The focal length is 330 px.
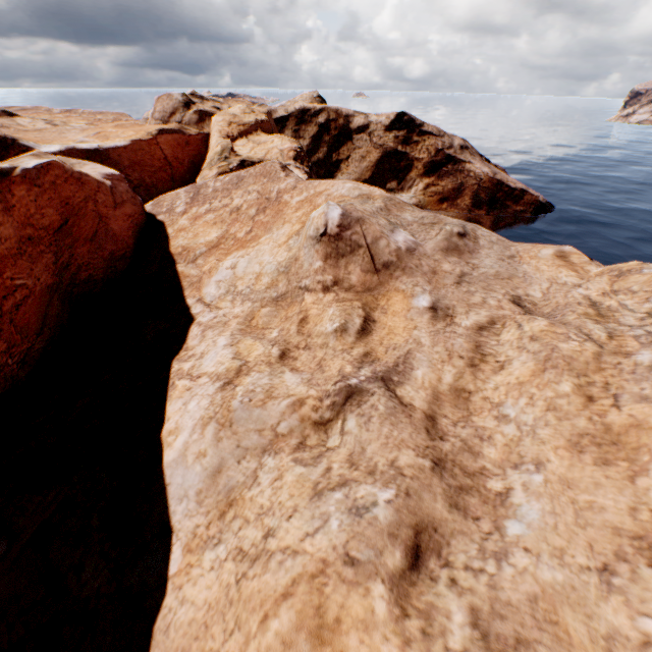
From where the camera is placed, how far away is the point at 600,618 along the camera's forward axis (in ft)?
18.0

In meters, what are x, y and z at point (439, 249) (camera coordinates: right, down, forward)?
(4.64, -3.14, 13.32)

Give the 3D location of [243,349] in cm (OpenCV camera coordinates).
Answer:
(-305, 89, 1212)

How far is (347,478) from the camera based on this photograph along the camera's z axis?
7.68 meters

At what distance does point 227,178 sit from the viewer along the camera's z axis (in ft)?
67.4

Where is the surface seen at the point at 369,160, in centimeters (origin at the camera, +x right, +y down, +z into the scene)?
(537, -2055, 4047)

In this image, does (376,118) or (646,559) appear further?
(376,118)

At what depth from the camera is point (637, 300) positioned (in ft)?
34.7

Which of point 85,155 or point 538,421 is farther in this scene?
point 85,155

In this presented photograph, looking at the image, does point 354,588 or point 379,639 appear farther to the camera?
point 354,588

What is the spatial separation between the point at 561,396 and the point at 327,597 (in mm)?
7420

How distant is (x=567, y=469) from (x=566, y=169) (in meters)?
71.9

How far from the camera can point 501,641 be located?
525cm

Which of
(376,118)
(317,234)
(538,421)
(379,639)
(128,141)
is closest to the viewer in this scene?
(379,639)

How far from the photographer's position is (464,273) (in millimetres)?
12812

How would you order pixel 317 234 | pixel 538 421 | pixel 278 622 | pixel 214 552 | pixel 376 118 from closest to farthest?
pixel 278 622, pixel 214 552, pixel 538 421, pixel 317 234, pixel 376 118

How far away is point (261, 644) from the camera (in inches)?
225

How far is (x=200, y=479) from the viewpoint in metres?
8.79

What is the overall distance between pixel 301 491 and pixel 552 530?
5252 millimetres

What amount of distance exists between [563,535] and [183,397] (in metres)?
10.4

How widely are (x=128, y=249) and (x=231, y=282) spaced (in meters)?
7.70

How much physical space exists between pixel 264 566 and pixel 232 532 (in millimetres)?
1432

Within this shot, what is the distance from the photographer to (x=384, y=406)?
914 centimetres
